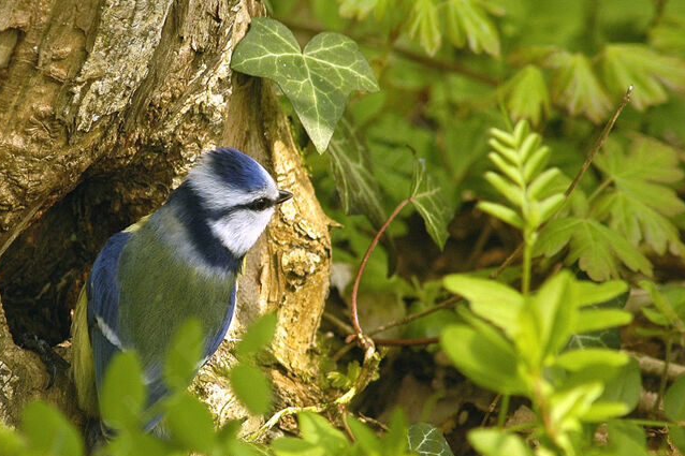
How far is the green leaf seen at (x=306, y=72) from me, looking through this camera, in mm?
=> Around 295 mm.
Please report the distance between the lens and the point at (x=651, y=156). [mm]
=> 333 mm or so.
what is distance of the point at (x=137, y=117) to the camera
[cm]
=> I'd estimate 27.3 cm.
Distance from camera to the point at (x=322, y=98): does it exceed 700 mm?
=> Nope
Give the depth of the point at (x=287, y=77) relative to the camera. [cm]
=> The point at (x=287, y=77) sits about 28.8 cm away.
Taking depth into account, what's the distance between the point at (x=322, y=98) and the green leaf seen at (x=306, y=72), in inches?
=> About 0.3 in apart.
